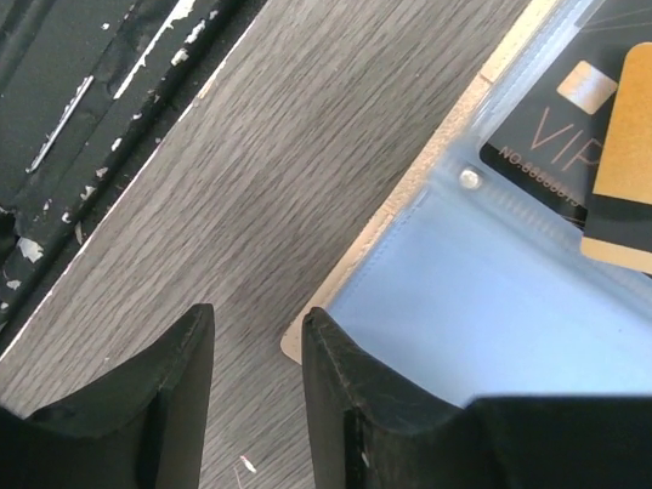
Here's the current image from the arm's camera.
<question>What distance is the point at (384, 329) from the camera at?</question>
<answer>Around 6.4 inches</answer>
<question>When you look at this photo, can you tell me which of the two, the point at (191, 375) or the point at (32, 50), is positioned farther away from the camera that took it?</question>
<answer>The point at (32, 50)</answer>
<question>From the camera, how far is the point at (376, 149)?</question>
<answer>Around 6.0 inches</answer>
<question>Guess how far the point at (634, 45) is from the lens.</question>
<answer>Around 5.0 inches</answer>
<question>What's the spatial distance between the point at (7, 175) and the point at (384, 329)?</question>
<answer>Around 5.1 inches</answer>
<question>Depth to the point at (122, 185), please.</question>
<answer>Around 6.4 inches</answer>
